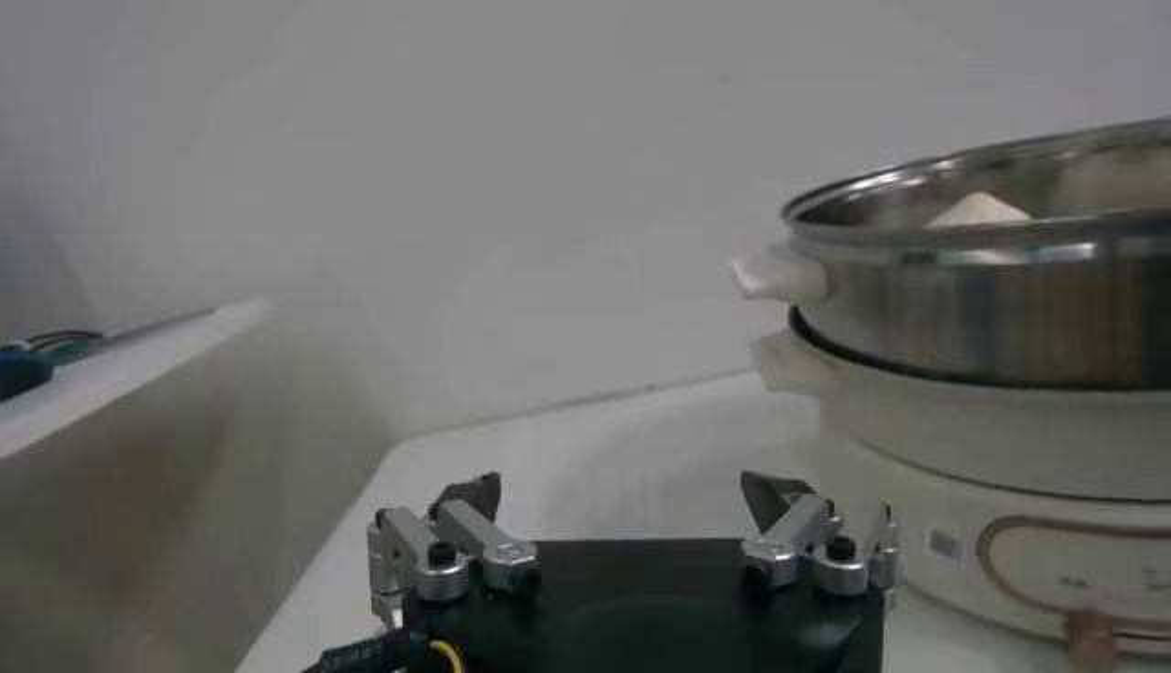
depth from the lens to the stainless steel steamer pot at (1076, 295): 23.0 cm
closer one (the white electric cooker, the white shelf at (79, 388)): the white electric cooker
